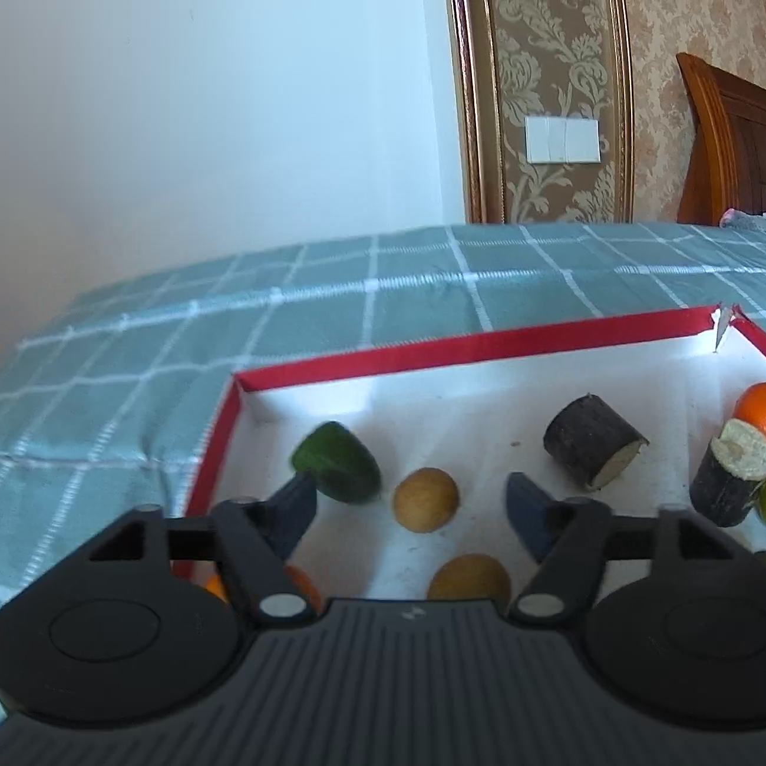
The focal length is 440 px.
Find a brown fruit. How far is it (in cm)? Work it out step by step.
Pixel: (425, 501)
Opposite edges: (401, 524), (450, 476)
Size in pixels = sqrt((450 - 401)^2 + (524 - 476)^2) = 69 px
Physical size ≈ 2.7 cm
Depth = focal length * physical size / size in pixels = 440 * 2.7 / 69 = 17.2 cm
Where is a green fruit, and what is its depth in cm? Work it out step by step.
Pixel: (347, 474)
Opposite edges: (306, 437), (376, 496)
Size in pixels = sqrt((376 - 306)^2 + (496 - 437)^2) = 92 px
Physical size ≈ 3.9 cm
Depth = focal length * physical size / size in pixels = 440 * 3.9 / 92 = 18.7 cm
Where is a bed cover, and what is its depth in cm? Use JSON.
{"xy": [95, 423], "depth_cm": 25.4}
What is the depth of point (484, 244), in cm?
46.6
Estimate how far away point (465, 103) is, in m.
0.620
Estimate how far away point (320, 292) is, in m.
0.396
